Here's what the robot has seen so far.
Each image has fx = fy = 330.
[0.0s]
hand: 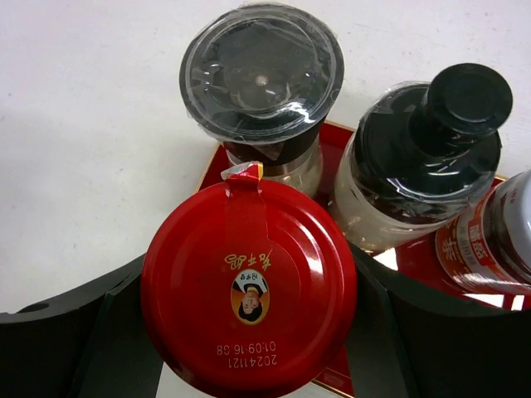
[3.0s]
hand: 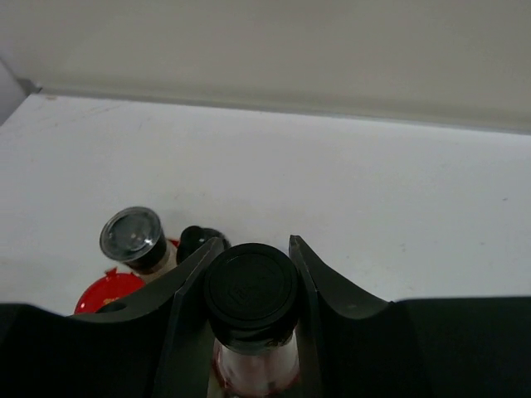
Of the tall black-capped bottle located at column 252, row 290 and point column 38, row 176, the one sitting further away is point column 38, row 176.
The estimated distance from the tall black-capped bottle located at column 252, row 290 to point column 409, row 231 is 40.6 cm.
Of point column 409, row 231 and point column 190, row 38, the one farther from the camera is point column 190, row 38.
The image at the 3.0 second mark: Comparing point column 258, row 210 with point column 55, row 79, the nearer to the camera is point column 258, row 210.
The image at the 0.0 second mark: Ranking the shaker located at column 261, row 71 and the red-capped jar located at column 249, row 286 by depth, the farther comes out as the shaker.
